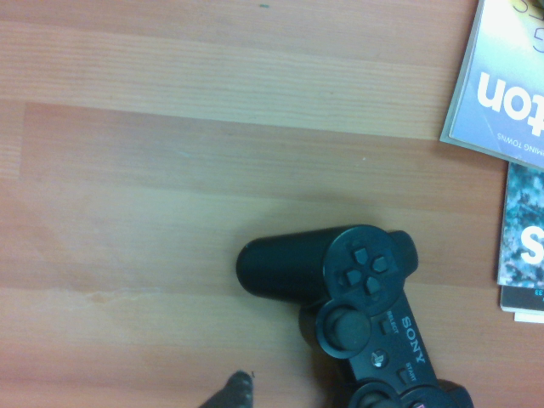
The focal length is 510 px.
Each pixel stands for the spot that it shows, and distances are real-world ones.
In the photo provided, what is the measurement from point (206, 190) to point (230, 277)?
0.162 feet

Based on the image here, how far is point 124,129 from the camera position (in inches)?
11.00

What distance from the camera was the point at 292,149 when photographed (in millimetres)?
289

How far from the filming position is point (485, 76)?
0.975 feet

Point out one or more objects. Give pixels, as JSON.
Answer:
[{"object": "gamepad", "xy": [357, 314]}]

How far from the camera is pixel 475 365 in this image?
29.4cm

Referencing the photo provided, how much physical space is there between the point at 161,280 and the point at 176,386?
0.056m

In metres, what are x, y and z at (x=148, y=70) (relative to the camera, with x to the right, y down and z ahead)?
(-0.068, -0.070, 0.282)

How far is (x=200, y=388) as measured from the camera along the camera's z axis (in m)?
0.276

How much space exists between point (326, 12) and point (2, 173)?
0.197 metres

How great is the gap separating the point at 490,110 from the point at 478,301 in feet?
0.358

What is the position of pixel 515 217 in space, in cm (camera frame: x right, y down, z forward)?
(14.1, 1.0, 30.2)

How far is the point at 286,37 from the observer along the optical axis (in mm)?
292

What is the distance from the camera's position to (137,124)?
0.280m

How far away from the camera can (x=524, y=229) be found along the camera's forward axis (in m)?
0.302
